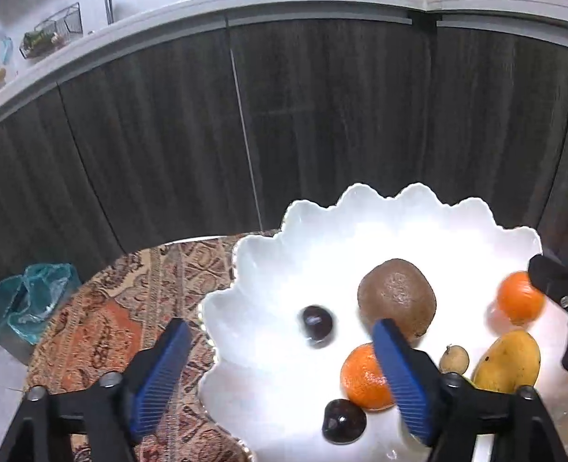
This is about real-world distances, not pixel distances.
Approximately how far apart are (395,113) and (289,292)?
556 mm

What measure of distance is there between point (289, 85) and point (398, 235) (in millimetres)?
426

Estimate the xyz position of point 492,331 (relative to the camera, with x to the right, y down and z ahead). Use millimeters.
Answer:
(174, 80, 182)

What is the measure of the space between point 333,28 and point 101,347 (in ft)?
2.111

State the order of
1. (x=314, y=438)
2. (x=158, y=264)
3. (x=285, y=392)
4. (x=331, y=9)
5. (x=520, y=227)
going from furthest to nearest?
1. (x=331, y=9)
2. (x=158, y=264)
3. (x=520, y=227)
4. (x=285, y=392)
5. (x=314, y=438)

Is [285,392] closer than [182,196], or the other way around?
[285,392]

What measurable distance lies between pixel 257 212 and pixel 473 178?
1.657 feet

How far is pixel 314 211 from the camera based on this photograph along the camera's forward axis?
25.3 cm

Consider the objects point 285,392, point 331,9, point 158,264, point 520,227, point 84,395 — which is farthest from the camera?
point 331,9

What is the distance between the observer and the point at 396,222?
0.260 meters

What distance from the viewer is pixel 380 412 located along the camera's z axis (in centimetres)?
15.6

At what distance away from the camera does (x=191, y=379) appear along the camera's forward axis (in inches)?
7.61

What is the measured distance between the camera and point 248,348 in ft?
0.588

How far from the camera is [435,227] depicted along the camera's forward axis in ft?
0.814

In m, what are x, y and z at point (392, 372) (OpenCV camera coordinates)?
(0.039, 0.051, 0.089)

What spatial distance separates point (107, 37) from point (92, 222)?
18.56 inches

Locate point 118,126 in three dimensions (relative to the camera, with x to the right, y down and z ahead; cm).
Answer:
(-36.1, -23.4, 52.5)

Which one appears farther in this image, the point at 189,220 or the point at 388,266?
the point at 189,220

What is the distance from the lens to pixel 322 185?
690 millimetres

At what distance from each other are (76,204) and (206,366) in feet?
2.145

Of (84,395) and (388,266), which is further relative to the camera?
(388,266)

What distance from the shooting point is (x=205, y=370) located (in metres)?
0.199

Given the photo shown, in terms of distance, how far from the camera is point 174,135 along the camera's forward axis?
564 mm
